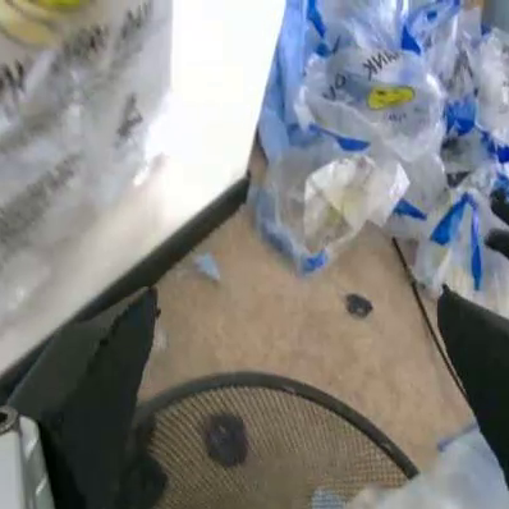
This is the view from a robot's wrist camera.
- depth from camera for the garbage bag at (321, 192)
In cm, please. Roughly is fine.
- Seen from the camera, the garbage bag at (321, 192) lies at a depth of 79 centimetres.
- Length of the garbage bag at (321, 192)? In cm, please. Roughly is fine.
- The estimate for the length of the garbage bag at (321, 192) is 27 centimetres.
